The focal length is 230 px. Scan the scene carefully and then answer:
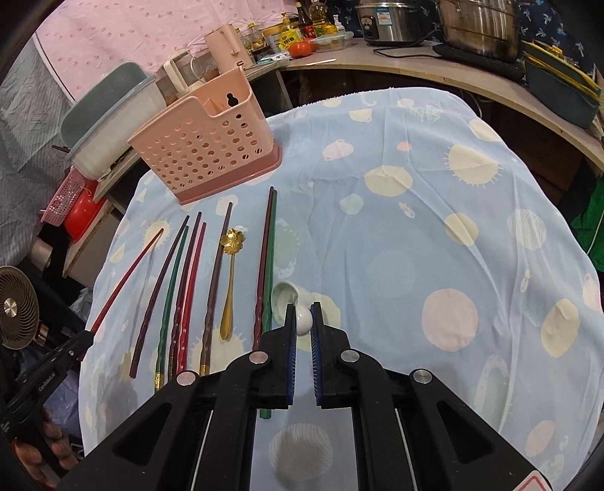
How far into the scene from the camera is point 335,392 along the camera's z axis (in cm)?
6.4

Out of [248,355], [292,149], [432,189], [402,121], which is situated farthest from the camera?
[292,149]

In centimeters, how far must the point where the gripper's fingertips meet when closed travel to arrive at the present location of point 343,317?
5.5

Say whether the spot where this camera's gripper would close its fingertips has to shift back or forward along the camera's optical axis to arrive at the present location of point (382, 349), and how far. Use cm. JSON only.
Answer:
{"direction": "forward", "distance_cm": 2.1}

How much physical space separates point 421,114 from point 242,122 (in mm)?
248

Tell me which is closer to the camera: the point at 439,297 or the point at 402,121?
the point at 439,297

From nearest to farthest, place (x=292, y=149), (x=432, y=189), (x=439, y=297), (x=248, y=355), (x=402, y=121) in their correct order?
(x=248, y=355)
(x=439, y=297)
(x=432, y=189)
(x=402, y=121)
(x=292, y=149)

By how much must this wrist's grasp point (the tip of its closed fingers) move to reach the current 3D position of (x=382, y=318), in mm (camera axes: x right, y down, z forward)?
(58, 11, 34)

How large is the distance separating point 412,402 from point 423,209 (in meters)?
0.183

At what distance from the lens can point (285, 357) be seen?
3.16 inches

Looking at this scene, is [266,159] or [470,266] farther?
[266,159]

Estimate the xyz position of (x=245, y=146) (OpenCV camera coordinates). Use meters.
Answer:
(-0.076, -0.141, 0.277)

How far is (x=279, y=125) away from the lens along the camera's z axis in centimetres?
34.6

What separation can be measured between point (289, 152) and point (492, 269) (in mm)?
297

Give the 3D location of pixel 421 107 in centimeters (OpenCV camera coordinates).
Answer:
(18.0, -22.5, 27.3)

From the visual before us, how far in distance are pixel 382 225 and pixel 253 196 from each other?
167 millimetres

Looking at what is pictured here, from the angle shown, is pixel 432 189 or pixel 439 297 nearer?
pixel 439 297

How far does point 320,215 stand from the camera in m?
0.236

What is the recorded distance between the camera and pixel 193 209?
322 mm

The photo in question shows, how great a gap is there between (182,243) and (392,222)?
0.259m

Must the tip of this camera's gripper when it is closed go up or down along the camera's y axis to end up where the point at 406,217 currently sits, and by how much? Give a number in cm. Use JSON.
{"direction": "up", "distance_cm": 7.0}

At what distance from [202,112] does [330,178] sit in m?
0.176

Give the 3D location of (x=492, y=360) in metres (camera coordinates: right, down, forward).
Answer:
(0.136, 0.077, 0.114)

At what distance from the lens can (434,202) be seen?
0.647 feet

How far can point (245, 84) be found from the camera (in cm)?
23.9

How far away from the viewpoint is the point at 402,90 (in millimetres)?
316

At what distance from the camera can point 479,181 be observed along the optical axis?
0.190 m
